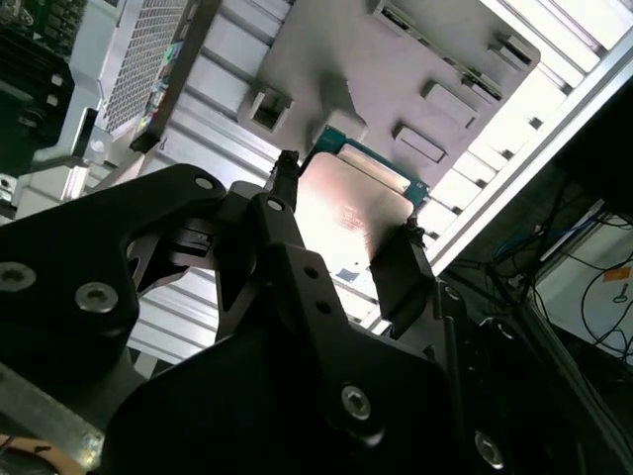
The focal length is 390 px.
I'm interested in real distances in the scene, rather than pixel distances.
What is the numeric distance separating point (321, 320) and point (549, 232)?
57.34 inches

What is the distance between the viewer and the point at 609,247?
4.317ft

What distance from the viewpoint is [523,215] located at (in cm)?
140.6

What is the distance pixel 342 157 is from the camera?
0.437ft

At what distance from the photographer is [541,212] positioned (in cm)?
139.8

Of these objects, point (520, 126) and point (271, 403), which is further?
point (520, 126)

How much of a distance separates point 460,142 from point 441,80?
6.7 cm

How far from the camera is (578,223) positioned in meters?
1.154

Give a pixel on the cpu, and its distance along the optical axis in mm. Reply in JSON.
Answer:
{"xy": [346, 213], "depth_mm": 142}

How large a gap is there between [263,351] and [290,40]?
0.344 m

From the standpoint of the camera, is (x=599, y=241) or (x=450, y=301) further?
(x=599, y=241)

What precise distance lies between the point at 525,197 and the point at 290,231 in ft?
4.840

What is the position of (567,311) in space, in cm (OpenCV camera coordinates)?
(95.8, 28.6, 147.5)

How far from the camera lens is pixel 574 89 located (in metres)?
0.381

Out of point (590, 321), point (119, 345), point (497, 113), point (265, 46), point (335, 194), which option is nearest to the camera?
point (119, 345)

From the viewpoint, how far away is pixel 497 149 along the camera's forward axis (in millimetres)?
415

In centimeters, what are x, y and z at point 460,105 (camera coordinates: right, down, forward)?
(13.9, -12.4, 37.2)

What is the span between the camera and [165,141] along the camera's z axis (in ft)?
1.337
